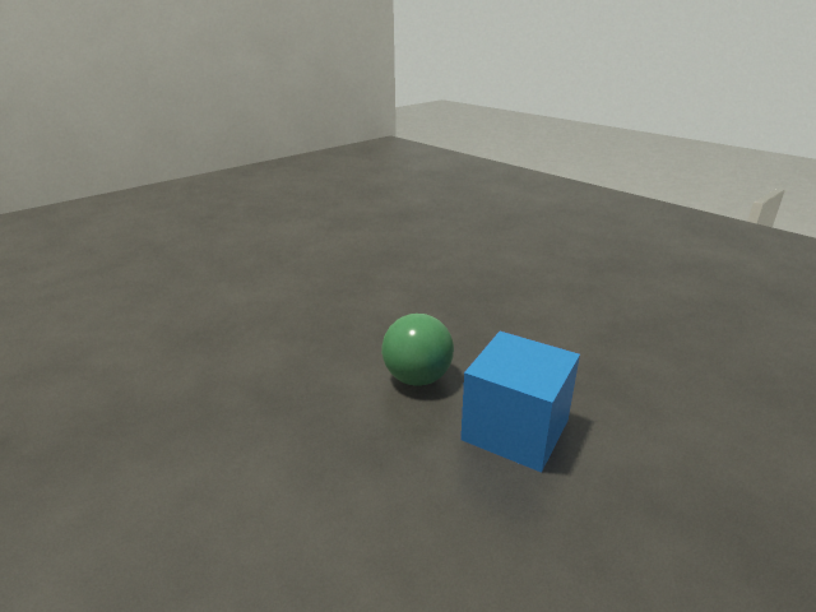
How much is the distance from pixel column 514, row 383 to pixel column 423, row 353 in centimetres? 6cm
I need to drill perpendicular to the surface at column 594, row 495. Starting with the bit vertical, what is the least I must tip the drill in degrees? 0°
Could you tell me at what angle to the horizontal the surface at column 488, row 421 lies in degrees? 90°
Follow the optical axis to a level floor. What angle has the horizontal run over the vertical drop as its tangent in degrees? 60°
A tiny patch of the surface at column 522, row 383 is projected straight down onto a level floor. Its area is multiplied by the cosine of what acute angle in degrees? 0°
